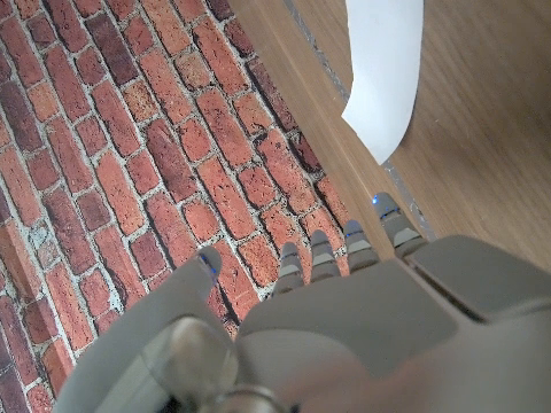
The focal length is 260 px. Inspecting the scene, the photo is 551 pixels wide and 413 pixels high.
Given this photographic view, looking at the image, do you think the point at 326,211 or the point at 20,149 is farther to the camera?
the point at 20,149

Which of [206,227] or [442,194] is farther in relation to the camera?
[206,227]

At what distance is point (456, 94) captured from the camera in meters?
0.153

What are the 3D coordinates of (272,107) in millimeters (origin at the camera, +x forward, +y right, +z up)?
(571, -7, 201)

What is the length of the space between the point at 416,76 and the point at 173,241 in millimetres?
508

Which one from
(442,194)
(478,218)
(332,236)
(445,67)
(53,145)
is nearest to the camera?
(445,67)

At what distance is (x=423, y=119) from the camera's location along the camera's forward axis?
0.190 metres

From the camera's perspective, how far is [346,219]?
532mm

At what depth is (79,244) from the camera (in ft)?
1.842

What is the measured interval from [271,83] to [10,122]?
63.4 centimetres

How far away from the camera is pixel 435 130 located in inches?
7.18

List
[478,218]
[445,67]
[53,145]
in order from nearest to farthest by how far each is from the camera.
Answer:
[445,67] → [478,218] → [53,145]

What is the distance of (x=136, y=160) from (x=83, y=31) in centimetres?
32.9

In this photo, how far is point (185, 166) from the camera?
56.5 cm

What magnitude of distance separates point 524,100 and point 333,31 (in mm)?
171

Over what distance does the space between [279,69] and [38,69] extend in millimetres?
605

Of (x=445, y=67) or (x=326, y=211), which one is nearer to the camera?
(x=445, y=67)

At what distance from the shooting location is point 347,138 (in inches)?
13.39

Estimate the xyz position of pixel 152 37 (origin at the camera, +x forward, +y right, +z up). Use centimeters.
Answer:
(60.7, -29.1, 36.6)

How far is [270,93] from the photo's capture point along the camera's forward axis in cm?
57.5

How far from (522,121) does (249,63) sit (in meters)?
0.557

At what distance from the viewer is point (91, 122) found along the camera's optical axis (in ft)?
1.953

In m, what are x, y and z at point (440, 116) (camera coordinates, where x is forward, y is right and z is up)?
(0.173, 0.109, 0.055)
